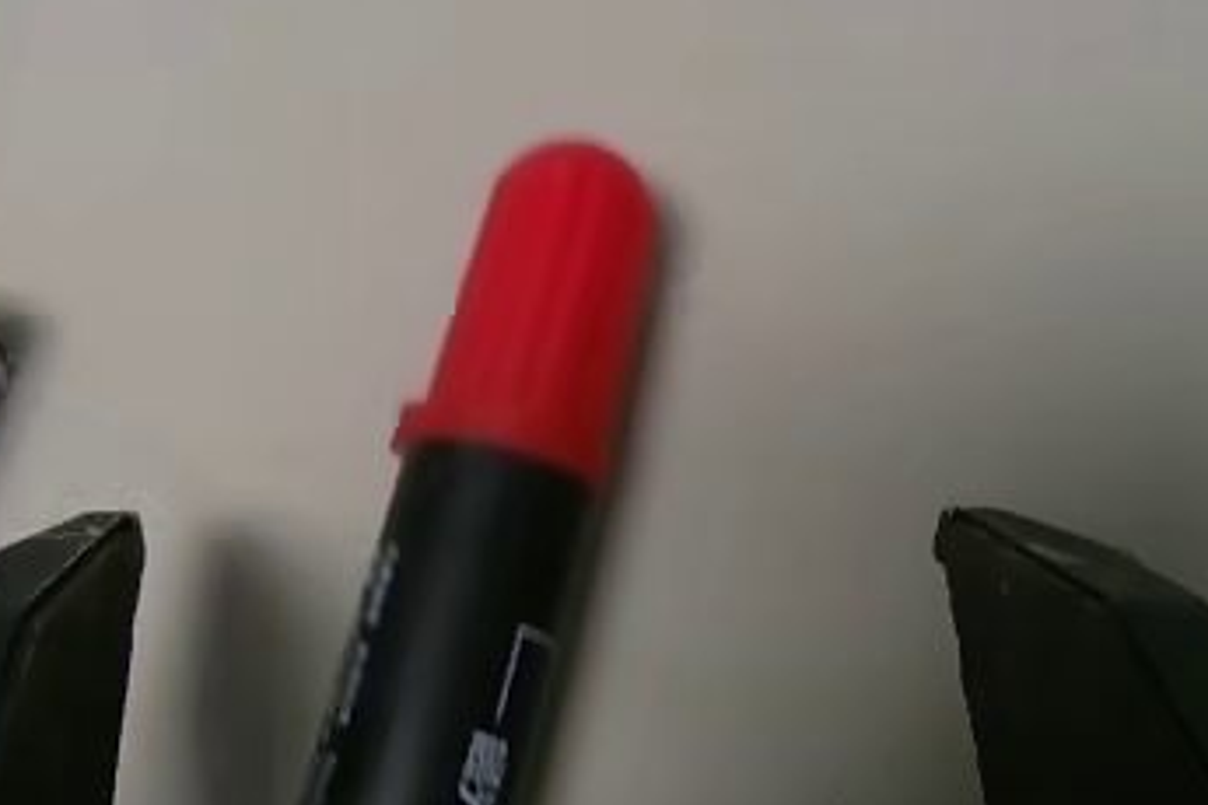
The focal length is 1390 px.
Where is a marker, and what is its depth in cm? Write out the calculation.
Location: (428, 736)
Edge pixels: (367, 592), (560, 644)
Span in the image = √((560 - 367)² + (644 - 592)²) = 200 px
True span ≈ 1.7 cm
Depth = focal length × true span / span in the image = 1390 × 1.7 / 200 = 11.8 cm
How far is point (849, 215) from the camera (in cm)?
13.4
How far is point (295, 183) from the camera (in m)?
0.145
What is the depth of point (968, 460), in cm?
12.7
